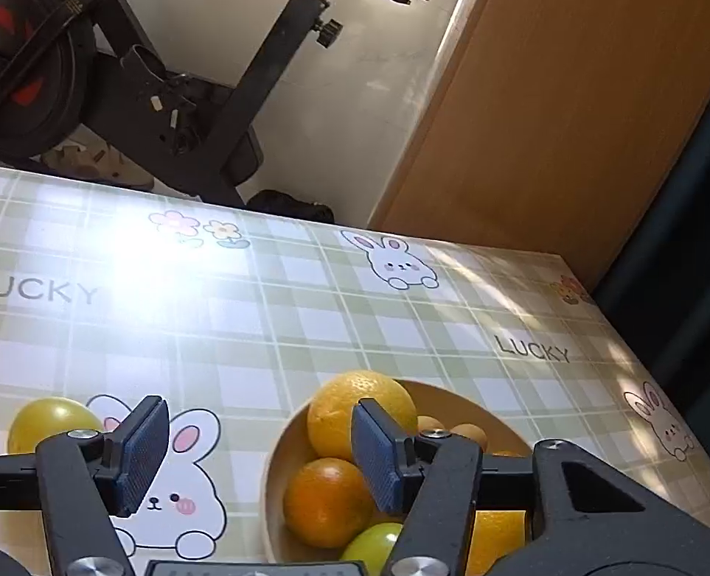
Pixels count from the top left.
please estimate depth for the wooden panel @ (601,40)
I need it in cm. Tell me briefly.
Answer:
Maybe 54.7 cm.
Is the bowl @ (278,489) nearer than 60 cm to the camera or not?
Answer:
yes
Work out how far the exercise bike @ (109,5) is from the wooden panel @ (601,40). I need it in cm. Tell me briefly.
Answer:
approx 86.9 cm
From the camera, how far is point (133,41) in cm? Tell me briefly.
Answer:
I'd estimate 91.6 cm.
Order point (129,85) and point (518,415) by distance to the camera: which is closest? Tell me briefly.
Answer:
Looks like point (518,415).
How far away does the exercise bike @ (109,5) sit from the point where this was shot in cm? Tell me briefly.
Answer:
Approximately 88.8 cm.
